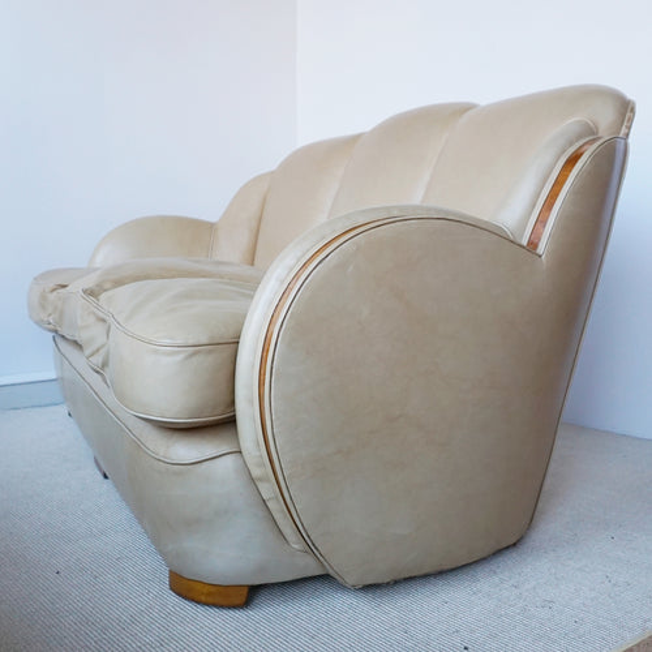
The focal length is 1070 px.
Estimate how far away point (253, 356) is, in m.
1.613
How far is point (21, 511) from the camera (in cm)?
219.8
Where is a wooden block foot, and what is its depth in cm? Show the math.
Location: (207, 592)
Opposite edges: (170, 583), (245, 600)
Size in the image = sqrt((245 - 170)**2 + (600 - 583)**2) = 77 px
Actual size ~ 12.8 cm
Distance = focal length * actual size / size in the image = 1070 * 12.8 / 77 = 177.9 cm
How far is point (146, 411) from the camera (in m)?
1.659
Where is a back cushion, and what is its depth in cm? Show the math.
Location: (442, 162)
Opposite edges: (262, 209), (633, 112)
Size in the image = sqrt((633 - 262)**2 + (209 - 112)**2) = 383 px
Actual size ~ 77.2 cm
Distance = focal length * actual size / size in the image = 1070 * 77.2 / 383 = 215.7 cm
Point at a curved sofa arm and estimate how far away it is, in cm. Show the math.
Location: (416, 377)
Opposite edges: (291, 541), (616, 138)
Size in the image = sqrt((616 - 291)**2 + (541 - 138)**2) = 518 px
Actual size ~ 82.7 cm
Distance = focal length * actual size / size in the image = 1070 * 82.7 / 518 = 170.8 cm
